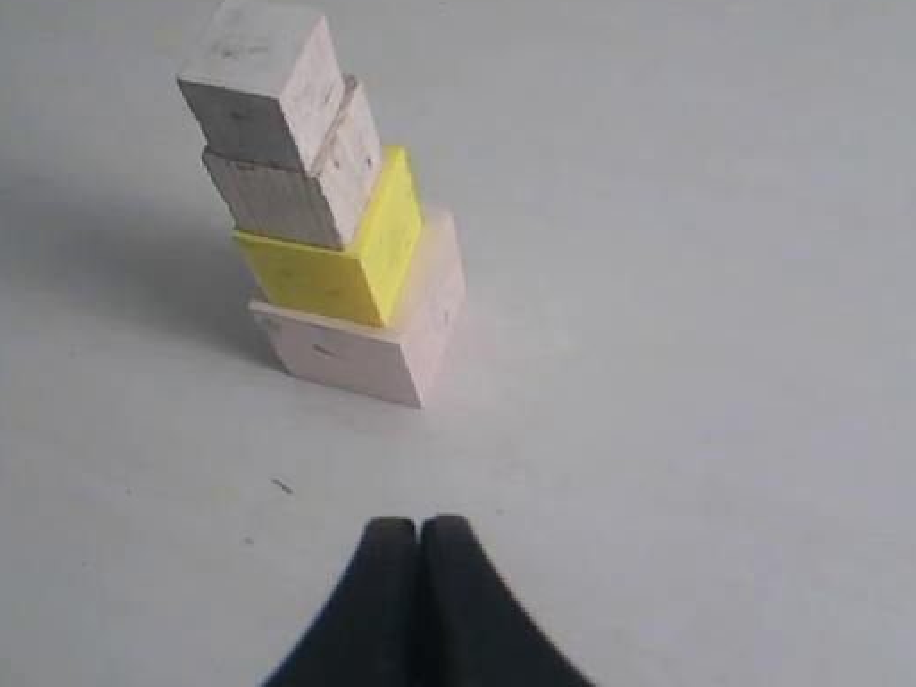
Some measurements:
Question: Treating the image as a 2D array with row 0 at the bottom, is the medium wooden cube near (274, 202) in a lower-numbered row than the large pale wooden cube near (261, 79)?
Answer: Yes.

Question: If the hand sits mid-frame, which side of it, right or left, has less room to spare because of the large pale wooden cube near (261, 79)?
Answer: Left.

